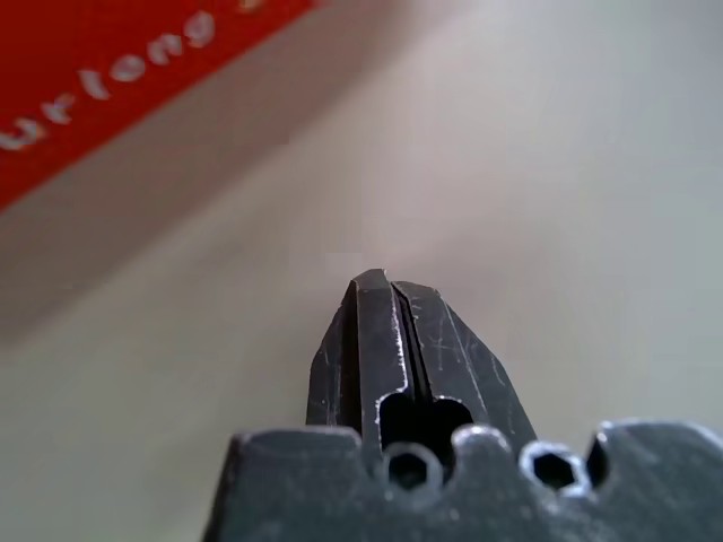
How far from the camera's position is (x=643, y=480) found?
0.048 m

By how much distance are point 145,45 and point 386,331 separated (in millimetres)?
92

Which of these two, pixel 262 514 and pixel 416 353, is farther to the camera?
pixel 416 353

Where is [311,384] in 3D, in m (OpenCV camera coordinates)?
(-0.007, 0.017, 0.068)

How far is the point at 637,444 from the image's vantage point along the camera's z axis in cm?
5.2

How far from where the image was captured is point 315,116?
0.425 ft

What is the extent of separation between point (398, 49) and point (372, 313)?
0.102m

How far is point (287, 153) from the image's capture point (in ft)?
0.410

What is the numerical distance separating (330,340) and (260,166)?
2.64 inches

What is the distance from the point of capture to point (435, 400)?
0.062m

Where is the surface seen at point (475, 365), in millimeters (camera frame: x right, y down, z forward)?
(18, 14, 68)

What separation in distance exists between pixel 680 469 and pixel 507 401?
2.0cm

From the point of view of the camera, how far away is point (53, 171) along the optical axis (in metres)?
0.115

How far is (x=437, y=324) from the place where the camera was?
7.3 cm

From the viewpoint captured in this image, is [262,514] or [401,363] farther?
[401,363]

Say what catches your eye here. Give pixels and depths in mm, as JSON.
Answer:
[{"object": "box", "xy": [90, 67], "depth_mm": 101}]

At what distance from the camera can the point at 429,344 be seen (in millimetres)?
70
